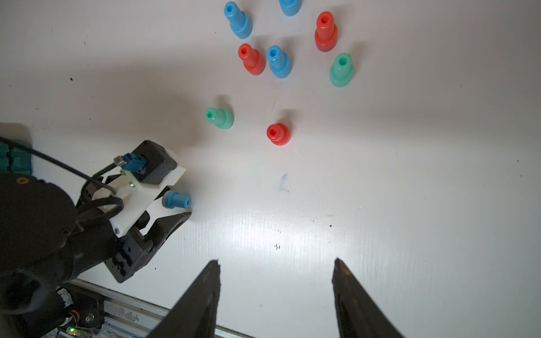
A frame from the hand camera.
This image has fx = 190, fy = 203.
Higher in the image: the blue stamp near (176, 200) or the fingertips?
the blue stamp near (176, 200)

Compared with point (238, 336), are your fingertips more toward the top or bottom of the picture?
top

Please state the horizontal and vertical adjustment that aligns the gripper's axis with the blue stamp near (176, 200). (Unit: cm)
14.7 left, then 8.0 down

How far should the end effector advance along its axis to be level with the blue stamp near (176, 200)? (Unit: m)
0.164

